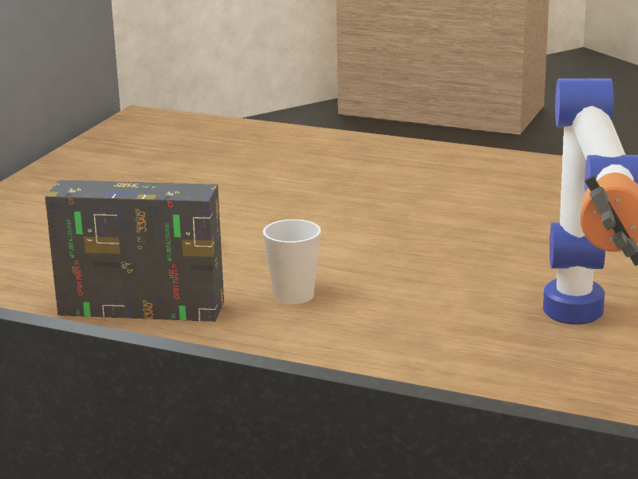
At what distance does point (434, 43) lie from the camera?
496.3 cm

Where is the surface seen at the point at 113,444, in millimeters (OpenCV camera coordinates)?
(-196, 195, 1305)

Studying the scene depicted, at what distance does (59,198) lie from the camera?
1.754 meters

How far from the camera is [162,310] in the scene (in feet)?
5.909

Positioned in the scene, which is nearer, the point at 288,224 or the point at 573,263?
the point at 573,263

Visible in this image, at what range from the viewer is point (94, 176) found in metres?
2.297

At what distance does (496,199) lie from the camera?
216.7 cm

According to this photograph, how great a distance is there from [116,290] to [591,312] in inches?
24.42

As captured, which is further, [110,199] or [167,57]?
[167,57]

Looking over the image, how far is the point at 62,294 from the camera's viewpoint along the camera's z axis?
181.0 cm

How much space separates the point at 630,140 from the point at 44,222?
10.488ft

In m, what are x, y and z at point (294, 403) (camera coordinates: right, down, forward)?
(-0.021, 0.144, 1.202)

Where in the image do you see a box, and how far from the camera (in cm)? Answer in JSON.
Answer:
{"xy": [135, 250], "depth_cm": 177.0}

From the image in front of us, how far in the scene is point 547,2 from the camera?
5.080 m

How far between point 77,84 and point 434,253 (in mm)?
872

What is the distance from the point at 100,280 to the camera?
1794 mm

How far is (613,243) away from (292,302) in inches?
20.17

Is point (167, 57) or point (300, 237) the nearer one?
point (300, 237)
